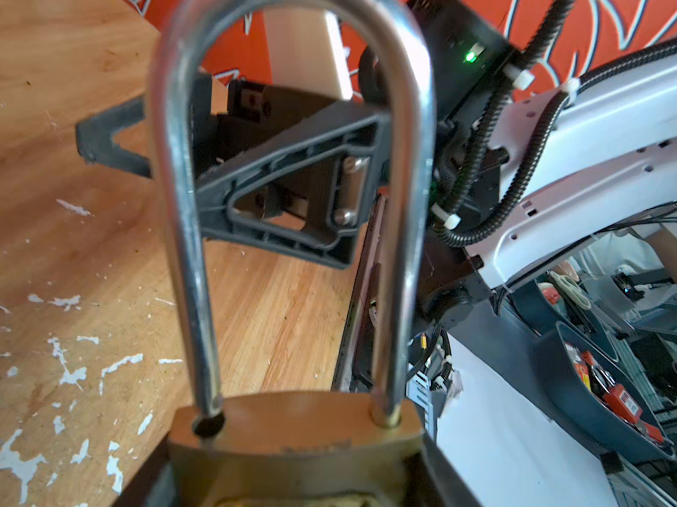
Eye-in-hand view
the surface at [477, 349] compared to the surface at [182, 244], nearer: surface at [182, 244]
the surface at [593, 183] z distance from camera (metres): 0.333
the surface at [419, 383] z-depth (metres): 0.464
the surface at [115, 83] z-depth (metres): 0.418
